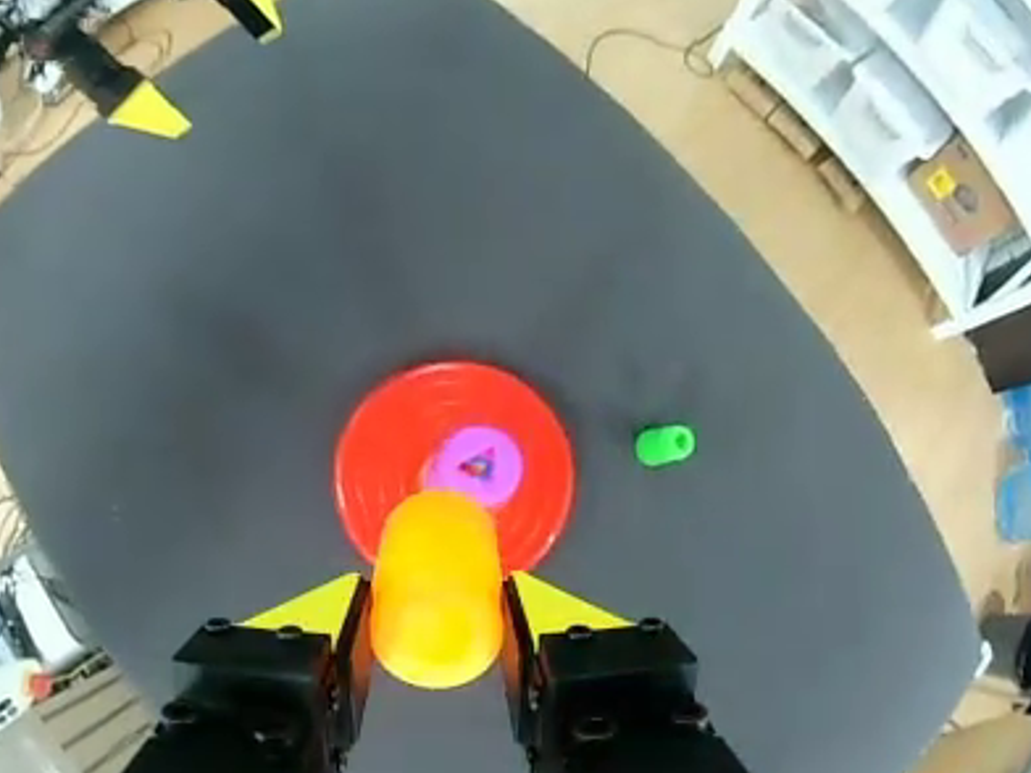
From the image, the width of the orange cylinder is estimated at 2.6 centimeters.
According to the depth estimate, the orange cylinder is 10.2 centimeters from the camera.
